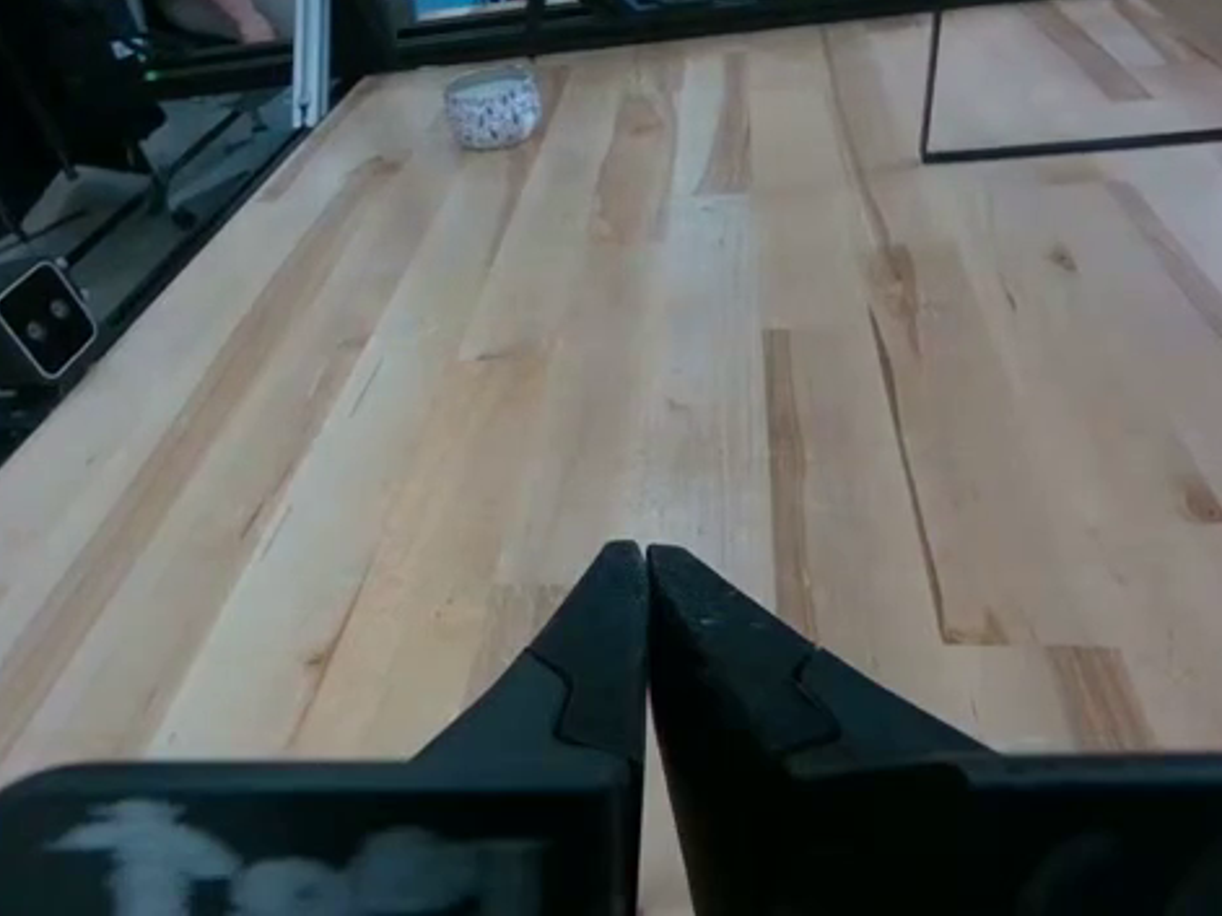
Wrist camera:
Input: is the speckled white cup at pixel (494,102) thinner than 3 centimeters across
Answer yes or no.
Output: no
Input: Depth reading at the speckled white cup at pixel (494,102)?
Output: 52.8 centimeters
